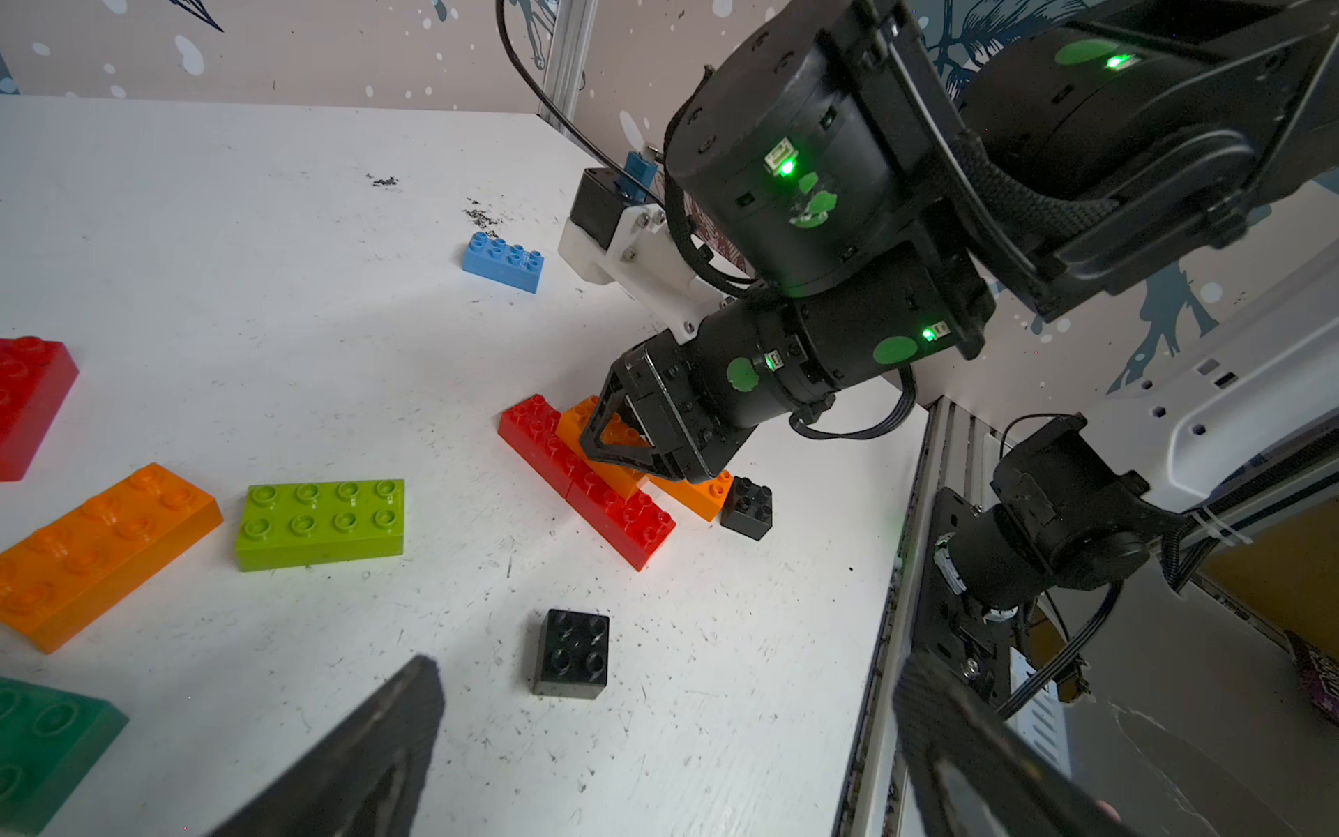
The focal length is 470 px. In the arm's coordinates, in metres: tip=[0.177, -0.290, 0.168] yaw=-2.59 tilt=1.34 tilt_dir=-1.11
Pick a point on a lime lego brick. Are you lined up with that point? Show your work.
Lime lego brick: at (314, 521)
Going straight down, the gripper lands at: (521, 831)
Error right in the picture ≈ -0.122 m
Error up in the picture ≈ 0.092 m
Picture right, in the arm's axes = (cos(yaw), sin(yaw)) = (cos(-2.59), sin(-2.59)) = (-0.852, -0.524)
Picture up, in the arm's axes = (-sin(yaw), cos(yaw)) = (0.524, -0.852)
Move = error right × picture right + error up × picture up = -0.122 × (-0.852, -0.524) + 0.092 × (0.524, -0.852) = (0.152, -0.014) m
New position = tip + move = (0.177, -0.290) + (0.152, -0.014) = (0.329, -0.304) m
Length of the move = √(0.152² + (-0.014)²) = 0.153 m
Lined up (within 0.02 m)? 0.153 ≥ 0.02, so no
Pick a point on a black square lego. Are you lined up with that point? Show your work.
Black square lego: at (574, 637)
Going straight down, the gripper lands at: (521, 831)
Error right in the picture ≈ 0.006 m
Error up in the picture ≈ 0.065 m
Picture right, in the arm's axes = (cos(yaw), sin(yaw)) = (cos(-2.59), sin(-2.59)) = (-0.852, -0.524)
Picture up, in the arm's axes = (-sin(yaw), cos(yaw)) = (0.524, -0.852)
Move = error right × picture right + error up × picture up = 0.006 × (-0.852, -0.524) + 0.065 × (0.524, -0.852) = (0.029, -0.059) m
New position = tip + move = (0.177, -0.290) + (0.029, -0.059) = (0.206, -0.349) m
Length of the move = √(0.029² + (-0.059)²) = 0.066 m
Lined up (within 0.02 m)? 0.066 ≥ 0.02, so no
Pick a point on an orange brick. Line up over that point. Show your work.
Orange brick: at (574, 425)
Going straight down, the gripper lands at: (521, 831)
Error right in the picture ≈ -0.016 m (as if seen from straight overhead; perspective puts the point's pixel right of the landing spot)
Error up in the picture ≈ 0.181 m
Picture right, in the arm's axes = (cos(yaw), sin(yaw)) = (cos(-2.59), sin(-2.59)) = (-0.852, -0.524)
Picture up, in the arm's axes = (-sin(yaw), cos(yaw)) = (0.524, -0.852)
Move = error right × picture right + error up × picture up = -0.016 × (-0.852, -0.524) + 0.181 × (0.524, -0.852) = (0.108, -0.146) m
New position = tip + move = (0.177, -0.290) + (0.108, -0.146) = (0.285, -0.436) m
Length of the move = √(0.108² + (-0.146)²) = 0.182 m
Lined up before moving (within 0.02 m)? 0.182 ≥ 0.02, so no
